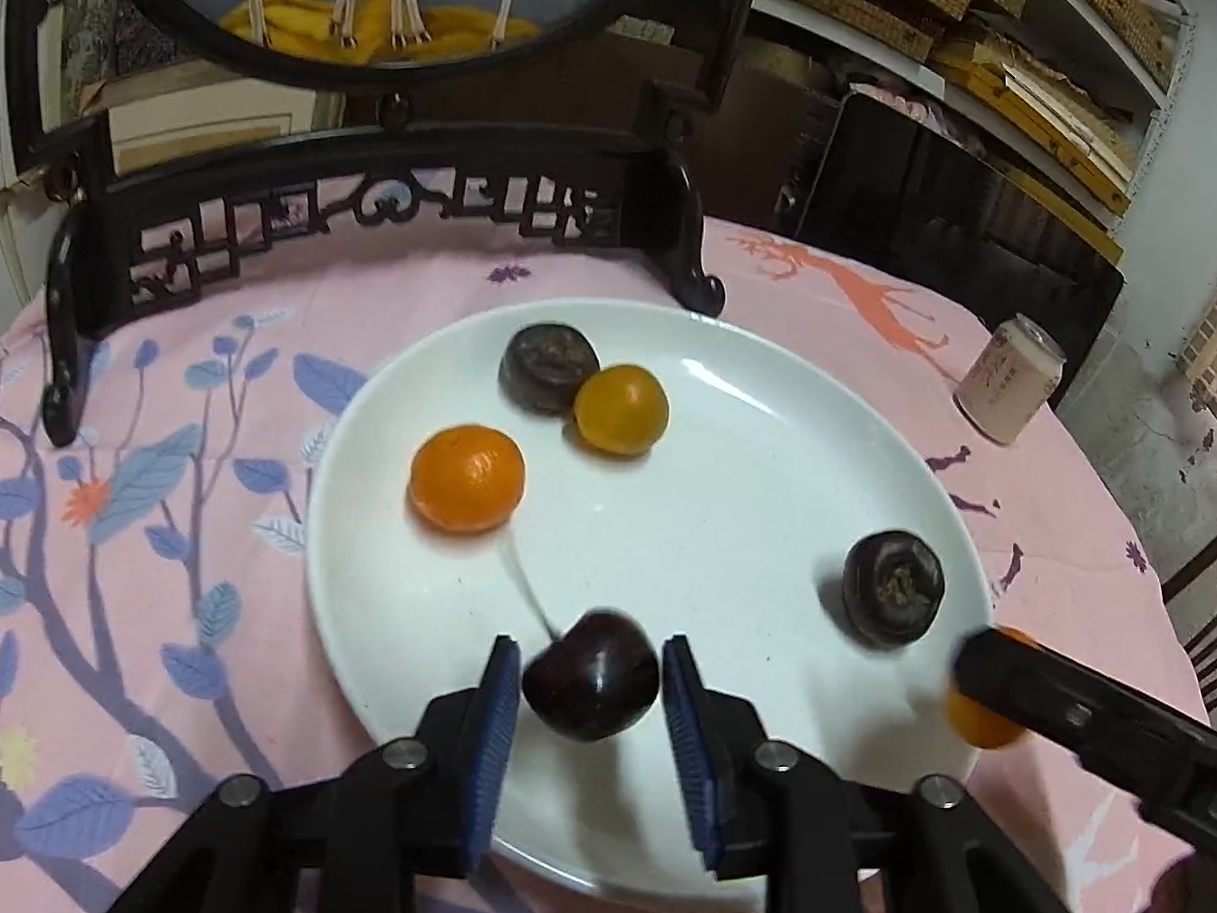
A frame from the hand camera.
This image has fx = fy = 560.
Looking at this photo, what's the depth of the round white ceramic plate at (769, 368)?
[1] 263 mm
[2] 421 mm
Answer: [1] 263 mm
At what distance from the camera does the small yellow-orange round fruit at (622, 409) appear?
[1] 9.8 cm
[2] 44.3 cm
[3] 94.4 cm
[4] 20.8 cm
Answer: [4] 20.8 cm
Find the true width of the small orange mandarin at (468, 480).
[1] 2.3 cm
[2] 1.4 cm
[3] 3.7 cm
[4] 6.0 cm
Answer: [3] 3.7 cm
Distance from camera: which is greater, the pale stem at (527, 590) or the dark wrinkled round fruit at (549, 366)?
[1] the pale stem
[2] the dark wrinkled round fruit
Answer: [2] the dark wrinkled round fruit
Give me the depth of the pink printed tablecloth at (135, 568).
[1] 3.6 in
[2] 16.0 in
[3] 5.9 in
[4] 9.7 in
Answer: [3] 5.9 in
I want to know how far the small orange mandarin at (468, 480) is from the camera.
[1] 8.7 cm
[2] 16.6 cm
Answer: [2] 16.6 cm
